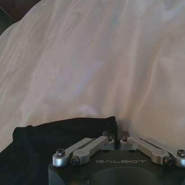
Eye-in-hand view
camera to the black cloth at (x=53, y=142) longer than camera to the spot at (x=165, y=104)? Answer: yes
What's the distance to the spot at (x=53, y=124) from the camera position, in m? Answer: The spot at (x=53, y=124) sits about 0.261 meters away.
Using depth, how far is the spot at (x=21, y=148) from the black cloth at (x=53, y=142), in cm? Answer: I get 5.9 centimeters.
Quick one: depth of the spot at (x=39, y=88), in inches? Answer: 14.8 inches from the camera.
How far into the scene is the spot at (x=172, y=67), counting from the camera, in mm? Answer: Depth: 202 millimeters.
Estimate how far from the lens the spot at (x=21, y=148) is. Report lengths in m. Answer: The camera is 0.268 meters from the spot at (x=21, y=148).
